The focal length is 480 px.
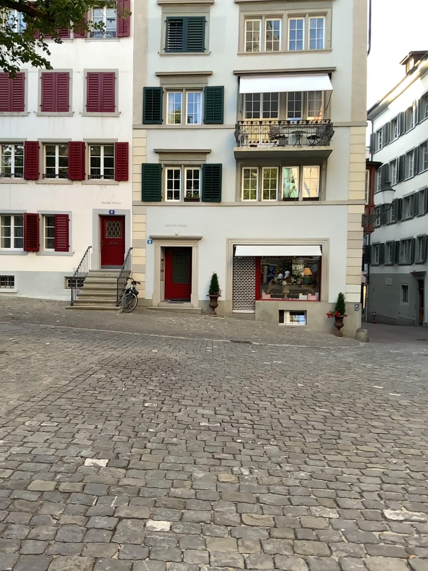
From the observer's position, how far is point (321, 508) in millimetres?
2748

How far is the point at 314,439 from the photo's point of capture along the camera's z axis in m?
3.98

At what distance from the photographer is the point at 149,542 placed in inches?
90.1

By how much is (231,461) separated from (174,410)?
1.25m

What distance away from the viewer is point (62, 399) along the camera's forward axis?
4504mm

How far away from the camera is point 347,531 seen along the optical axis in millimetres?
2527

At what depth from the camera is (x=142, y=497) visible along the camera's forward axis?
275 centimetres

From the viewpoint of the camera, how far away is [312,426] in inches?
171

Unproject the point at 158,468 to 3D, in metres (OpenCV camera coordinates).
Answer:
(-0.37, 1.26, 3.17)

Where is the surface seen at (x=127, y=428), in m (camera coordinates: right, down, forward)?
(-0.71, 1.23, 3.91)

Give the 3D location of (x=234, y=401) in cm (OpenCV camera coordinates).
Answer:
(22, 127, 496)

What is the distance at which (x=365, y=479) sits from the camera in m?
3.21

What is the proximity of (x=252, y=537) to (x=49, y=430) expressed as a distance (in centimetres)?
201

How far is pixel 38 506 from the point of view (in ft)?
8.48
